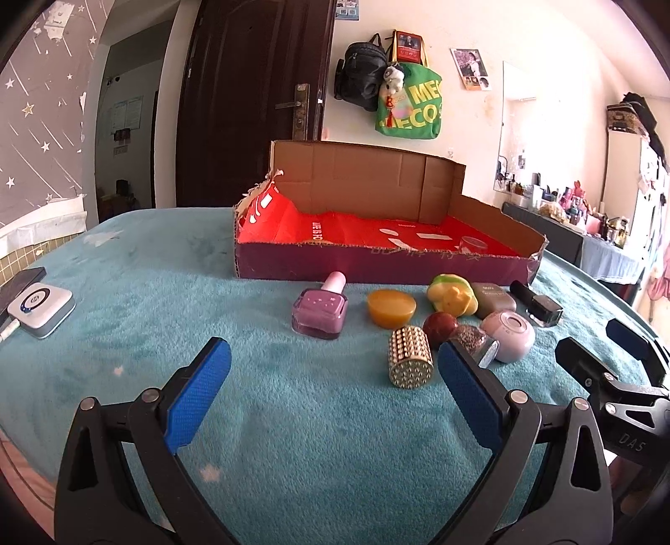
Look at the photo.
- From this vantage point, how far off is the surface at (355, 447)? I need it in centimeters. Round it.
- About 10 cm from the camera.
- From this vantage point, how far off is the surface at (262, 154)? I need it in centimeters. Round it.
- About 98 cm from the camera.
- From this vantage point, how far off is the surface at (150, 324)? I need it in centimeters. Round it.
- About 15 cm from the camera.
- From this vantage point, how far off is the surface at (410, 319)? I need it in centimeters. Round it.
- About 18 cm from the camera.
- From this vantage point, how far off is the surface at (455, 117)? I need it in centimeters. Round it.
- About 111 cm from the camera.
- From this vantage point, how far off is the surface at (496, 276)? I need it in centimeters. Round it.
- About 25 cm from the camera.
